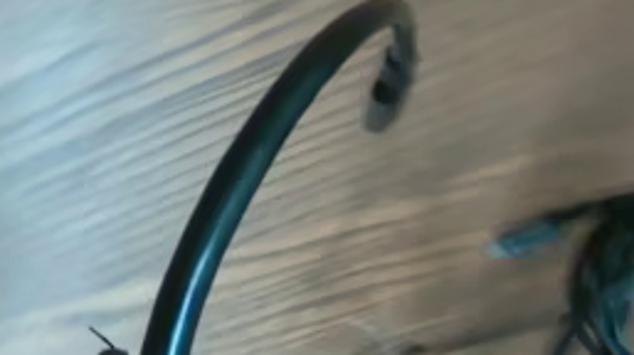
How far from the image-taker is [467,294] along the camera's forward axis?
482mm

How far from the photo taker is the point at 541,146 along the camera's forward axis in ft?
1.678

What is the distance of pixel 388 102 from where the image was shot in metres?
0.461

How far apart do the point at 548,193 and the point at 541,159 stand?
21 millimetres

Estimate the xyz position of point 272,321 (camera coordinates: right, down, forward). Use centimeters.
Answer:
(-2.5, 7.4, 42.6)

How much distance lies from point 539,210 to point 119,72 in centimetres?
26.4

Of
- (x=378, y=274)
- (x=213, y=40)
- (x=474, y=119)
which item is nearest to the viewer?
(x=213, y=40)

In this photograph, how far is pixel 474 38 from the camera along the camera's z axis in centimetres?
49.3

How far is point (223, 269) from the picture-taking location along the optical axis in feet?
1.352

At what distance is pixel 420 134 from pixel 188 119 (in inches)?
5.45

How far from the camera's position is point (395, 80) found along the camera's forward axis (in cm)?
45.7

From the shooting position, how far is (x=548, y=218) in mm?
511

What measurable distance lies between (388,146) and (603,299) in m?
0.154

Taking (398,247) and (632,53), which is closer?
(398,247)

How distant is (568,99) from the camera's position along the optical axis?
1.713ft

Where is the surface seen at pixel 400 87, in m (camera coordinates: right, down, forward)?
(0.045, -0.051, 0.461)

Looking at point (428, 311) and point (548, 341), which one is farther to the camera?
point (548, 341)

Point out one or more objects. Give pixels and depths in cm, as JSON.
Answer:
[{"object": "plug", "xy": [395, 89], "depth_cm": 46.0}]
